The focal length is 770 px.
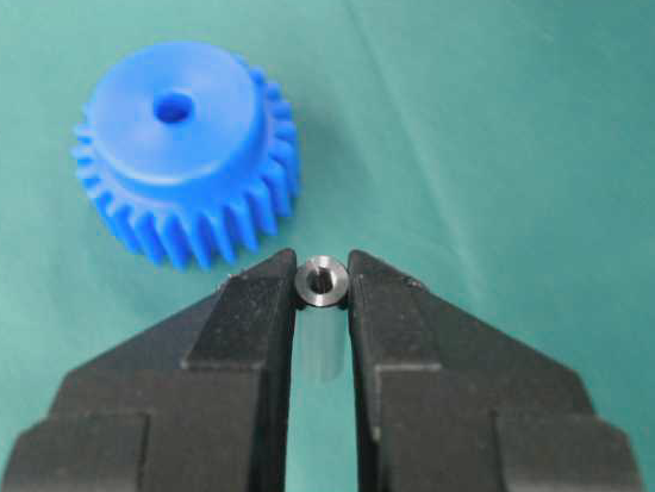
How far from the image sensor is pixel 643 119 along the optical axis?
1.003 feet

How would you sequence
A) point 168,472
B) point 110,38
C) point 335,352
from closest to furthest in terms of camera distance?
point 168,472
point 335,352
point 110,38

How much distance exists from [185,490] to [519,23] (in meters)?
0.297

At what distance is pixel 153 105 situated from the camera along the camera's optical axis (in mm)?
262

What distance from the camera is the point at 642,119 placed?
30.6 cm

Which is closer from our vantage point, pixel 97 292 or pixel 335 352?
pixel 335 352

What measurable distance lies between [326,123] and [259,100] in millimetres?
53

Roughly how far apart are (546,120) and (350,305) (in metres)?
0.193

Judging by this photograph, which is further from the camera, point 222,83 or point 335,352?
point 222,83

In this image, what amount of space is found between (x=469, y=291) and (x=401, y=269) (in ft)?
0.082

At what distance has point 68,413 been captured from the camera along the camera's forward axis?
0.269 feet

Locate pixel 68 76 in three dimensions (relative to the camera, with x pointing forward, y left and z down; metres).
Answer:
(0.328, 0.110, -0.072)

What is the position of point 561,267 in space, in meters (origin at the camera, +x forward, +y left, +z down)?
(0.277, -0.083, 0.008)

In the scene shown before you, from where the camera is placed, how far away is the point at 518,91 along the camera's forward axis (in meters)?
0.315

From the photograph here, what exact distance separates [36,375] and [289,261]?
0.523ft

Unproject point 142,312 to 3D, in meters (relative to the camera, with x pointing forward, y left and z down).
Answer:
(0.275, 0.066, 0.024)

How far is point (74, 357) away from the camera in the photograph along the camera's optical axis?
26.7 centimetres

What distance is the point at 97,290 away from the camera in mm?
280

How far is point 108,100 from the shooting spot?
10.40 inches

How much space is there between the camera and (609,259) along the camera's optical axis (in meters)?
0.278

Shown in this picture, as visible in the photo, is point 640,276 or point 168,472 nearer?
point 168,472

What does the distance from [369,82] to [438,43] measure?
36mm

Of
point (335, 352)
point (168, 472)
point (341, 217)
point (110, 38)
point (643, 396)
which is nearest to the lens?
point (168, 472)
